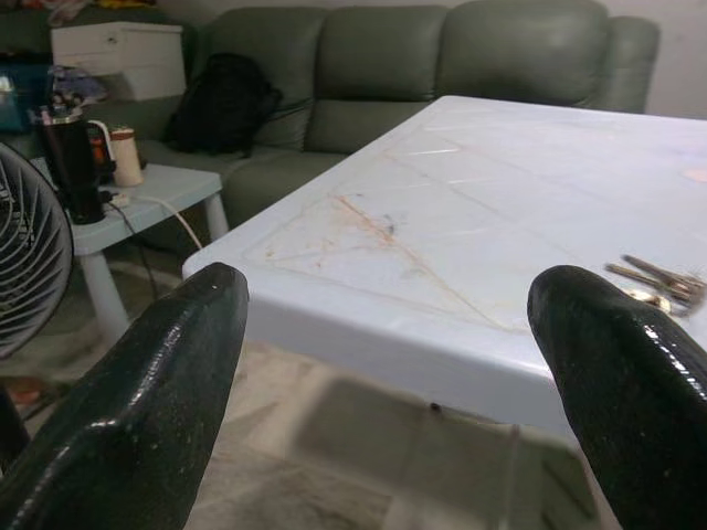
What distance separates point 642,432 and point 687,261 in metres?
0.32

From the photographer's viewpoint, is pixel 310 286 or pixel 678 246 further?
pixel 678 246

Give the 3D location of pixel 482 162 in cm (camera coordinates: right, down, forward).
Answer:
(15.1, -11.2, 52.4)

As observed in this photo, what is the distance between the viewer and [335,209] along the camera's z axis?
1.292 ft

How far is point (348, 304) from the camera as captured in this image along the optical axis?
0.871 feet

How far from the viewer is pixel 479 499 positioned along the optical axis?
2.901ft

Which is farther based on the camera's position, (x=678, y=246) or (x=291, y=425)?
(x=291, y=425)

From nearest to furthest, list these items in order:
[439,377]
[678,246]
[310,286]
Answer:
[439,377] → [310,286] → [678,246]

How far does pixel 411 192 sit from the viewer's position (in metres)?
0.43

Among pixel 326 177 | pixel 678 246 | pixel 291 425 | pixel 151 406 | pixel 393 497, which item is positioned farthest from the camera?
pixel 291 425

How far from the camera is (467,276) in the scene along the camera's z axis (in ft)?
0.97

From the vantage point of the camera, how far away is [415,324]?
0.816 ft

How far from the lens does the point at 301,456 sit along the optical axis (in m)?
0.97

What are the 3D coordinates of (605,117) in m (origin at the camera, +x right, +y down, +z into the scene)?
(0.451, -0.252, 0.798)

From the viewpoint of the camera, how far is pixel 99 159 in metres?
0.99

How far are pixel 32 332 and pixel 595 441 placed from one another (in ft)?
1.74

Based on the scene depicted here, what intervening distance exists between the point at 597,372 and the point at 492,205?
1.141ft

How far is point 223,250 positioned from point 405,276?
5.22 inches

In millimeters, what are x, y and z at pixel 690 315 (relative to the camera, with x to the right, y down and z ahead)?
(193, 32, 256)

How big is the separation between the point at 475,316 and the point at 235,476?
85.3 centimetres

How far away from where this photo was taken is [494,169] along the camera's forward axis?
0.50 metres

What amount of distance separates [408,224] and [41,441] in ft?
1.08

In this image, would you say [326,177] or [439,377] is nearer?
[439,377]
